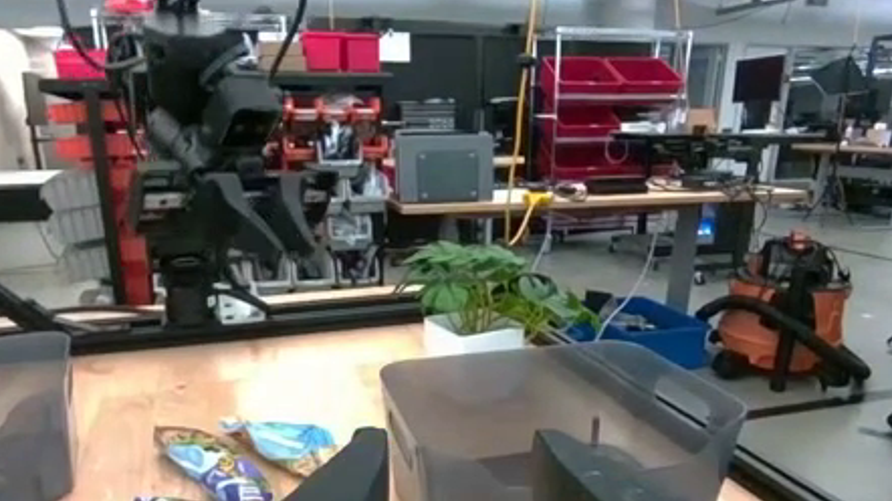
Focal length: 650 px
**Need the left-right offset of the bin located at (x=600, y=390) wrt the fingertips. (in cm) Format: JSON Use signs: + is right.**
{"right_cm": 14.0}

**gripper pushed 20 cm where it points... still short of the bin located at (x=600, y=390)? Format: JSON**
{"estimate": true}

